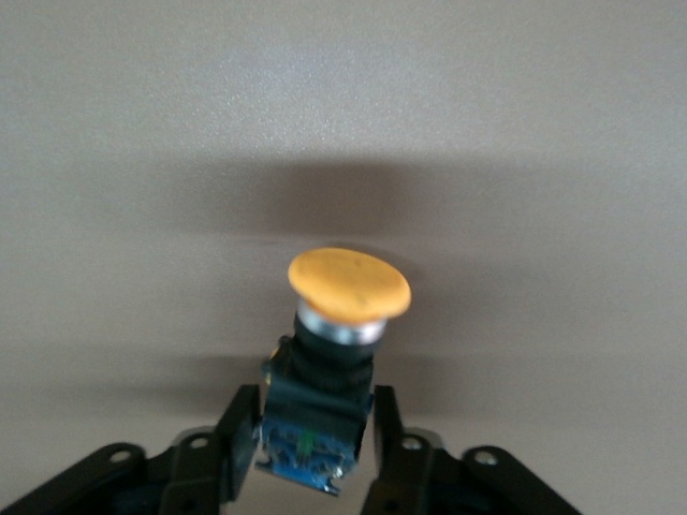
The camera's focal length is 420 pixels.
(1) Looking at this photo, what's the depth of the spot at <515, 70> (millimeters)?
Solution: 145 mm
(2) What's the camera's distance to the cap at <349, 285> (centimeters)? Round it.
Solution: 13 cm
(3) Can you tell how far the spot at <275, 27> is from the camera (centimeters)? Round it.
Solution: 14 cm
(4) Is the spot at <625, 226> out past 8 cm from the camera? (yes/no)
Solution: yes
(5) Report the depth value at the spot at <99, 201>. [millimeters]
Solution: 154 mm
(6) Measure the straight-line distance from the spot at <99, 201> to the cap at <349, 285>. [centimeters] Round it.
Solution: 10 cm
